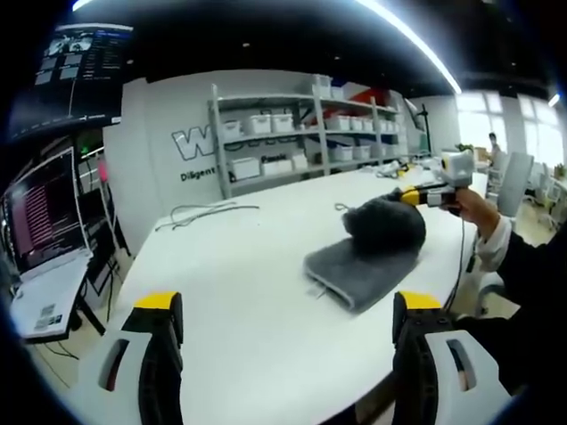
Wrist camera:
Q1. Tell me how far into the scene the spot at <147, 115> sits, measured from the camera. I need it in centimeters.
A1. 196.4 cm

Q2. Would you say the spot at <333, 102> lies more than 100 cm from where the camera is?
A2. yes

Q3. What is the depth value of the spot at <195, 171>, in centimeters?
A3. 253.1 cm

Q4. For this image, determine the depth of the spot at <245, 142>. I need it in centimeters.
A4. 281.5 cm

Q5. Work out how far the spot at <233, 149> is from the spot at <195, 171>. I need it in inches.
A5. 26.4 in

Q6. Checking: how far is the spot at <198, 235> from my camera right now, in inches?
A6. 25.8 in

